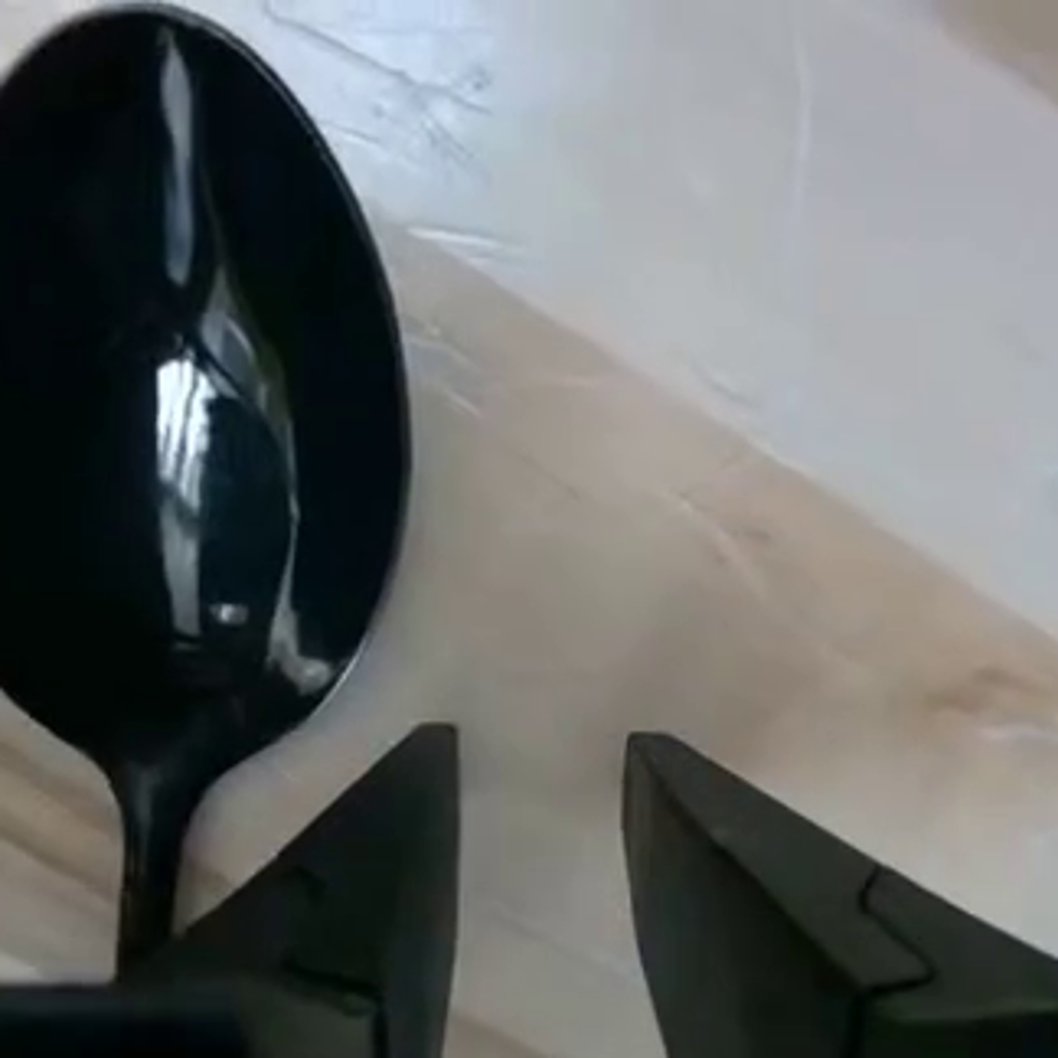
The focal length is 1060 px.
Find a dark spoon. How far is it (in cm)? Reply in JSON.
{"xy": [155, 364], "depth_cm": 9.6}
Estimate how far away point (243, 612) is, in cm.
10.2
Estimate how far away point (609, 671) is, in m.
0.111
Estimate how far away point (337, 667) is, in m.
0.106
